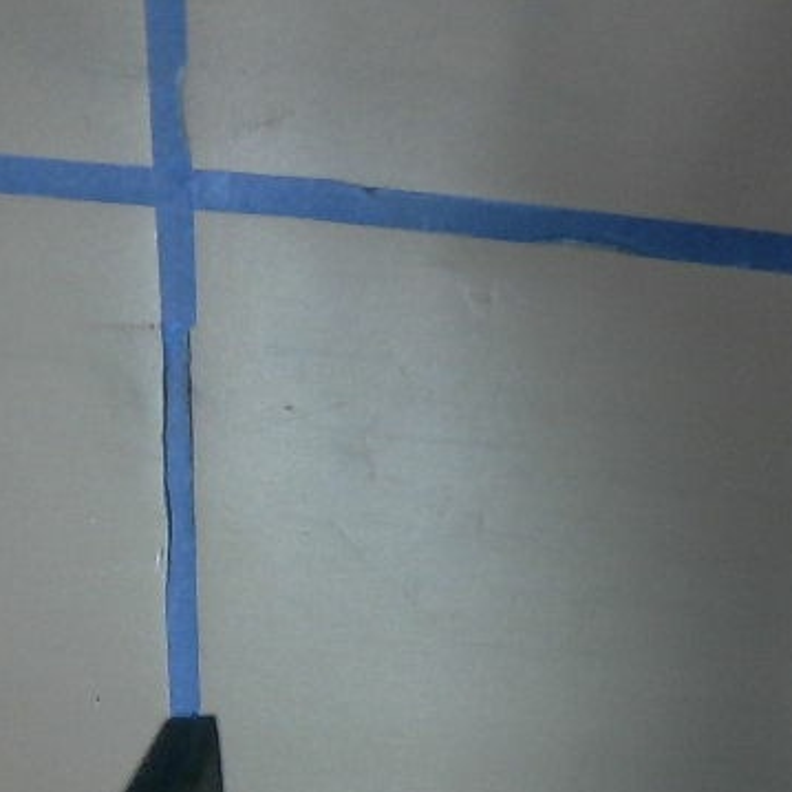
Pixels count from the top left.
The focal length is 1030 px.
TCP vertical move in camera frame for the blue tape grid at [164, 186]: up
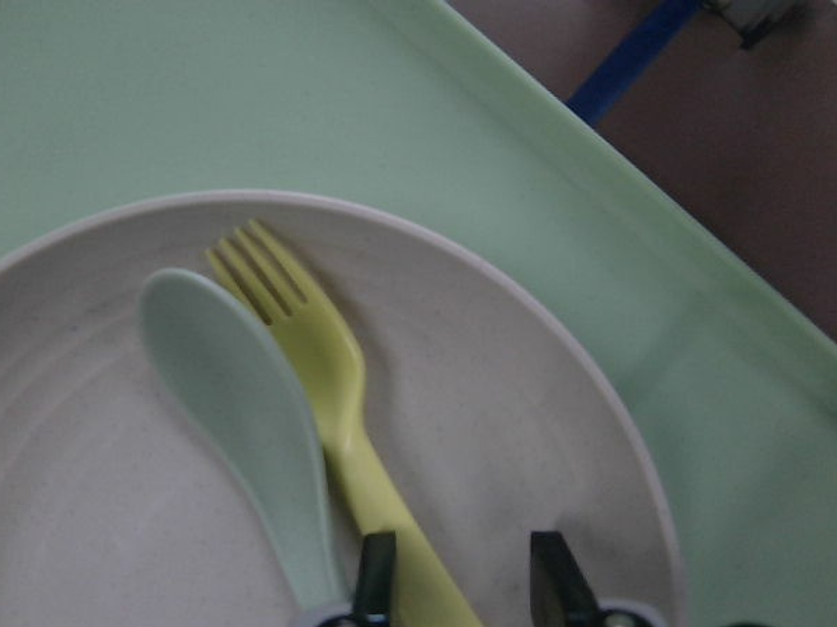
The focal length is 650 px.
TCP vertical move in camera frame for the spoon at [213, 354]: up
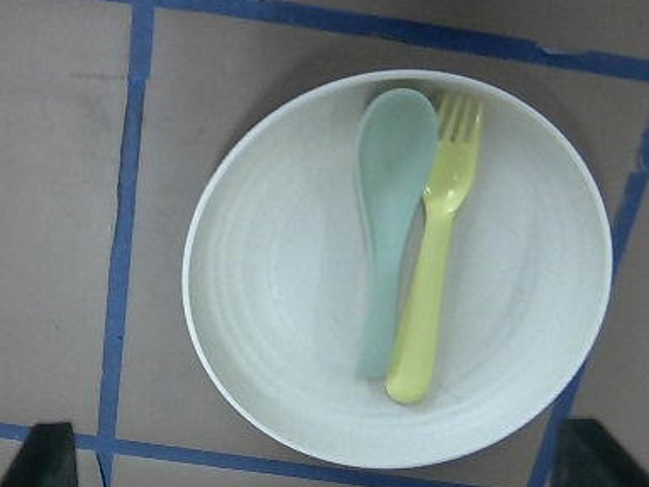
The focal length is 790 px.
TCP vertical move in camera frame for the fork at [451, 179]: up
